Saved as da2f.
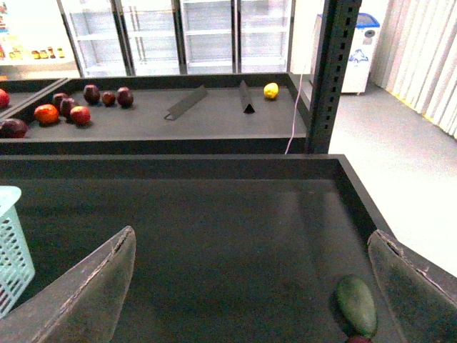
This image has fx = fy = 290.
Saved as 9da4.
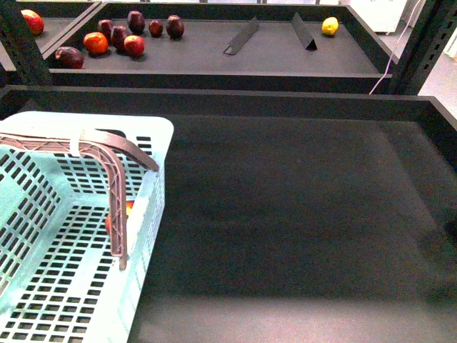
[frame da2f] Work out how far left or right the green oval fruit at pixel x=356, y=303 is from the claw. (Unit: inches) 7.5 right
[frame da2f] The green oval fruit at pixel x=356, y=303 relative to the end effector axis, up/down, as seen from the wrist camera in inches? 12.8 down
